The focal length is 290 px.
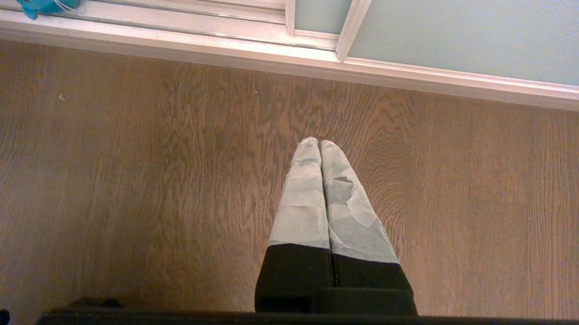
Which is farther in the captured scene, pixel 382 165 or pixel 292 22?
pixel 382 165

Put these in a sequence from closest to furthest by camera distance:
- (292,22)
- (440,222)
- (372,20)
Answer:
1. (372,20)
2. (292,22)
3. (440,222)

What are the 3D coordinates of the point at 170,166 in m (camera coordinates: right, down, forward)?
(-0.259, 0.008, 0.624)

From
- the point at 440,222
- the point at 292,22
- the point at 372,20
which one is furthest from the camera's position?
the point at 440,222

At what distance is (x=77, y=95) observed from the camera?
2.056ft

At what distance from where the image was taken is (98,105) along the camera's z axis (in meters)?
0.63

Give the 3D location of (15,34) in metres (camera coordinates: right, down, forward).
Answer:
(-0.579, -0.271, 0.606)

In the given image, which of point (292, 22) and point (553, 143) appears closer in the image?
point (292, 22)

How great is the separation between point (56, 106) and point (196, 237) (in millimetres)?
417

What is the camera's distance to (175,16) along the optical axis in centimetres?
58.0

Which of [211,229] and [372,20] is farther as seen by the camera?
[211,229]

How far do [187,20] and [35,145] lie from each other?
0.42 metres

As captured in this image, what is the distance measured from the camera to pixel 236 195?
626 mm

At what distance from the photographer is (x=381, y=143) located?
66.2 cm

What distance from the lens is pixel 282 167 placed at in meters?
0.63

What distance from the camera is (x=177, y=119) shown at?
63.3 cm

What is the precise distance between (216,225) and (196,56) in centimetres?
36.6

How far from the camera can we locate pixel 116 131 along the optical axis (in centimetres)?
62.5

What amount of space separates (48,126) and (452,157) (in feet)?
2.96

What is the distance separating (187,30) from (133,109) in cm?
20.8

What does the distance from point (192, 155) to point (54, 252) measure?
1.144ft

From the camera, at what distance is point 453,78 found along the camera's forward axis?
2.013ft

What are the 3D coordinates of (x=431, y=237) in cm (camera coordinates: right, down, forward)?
(31.7, 16.8, 64.9)
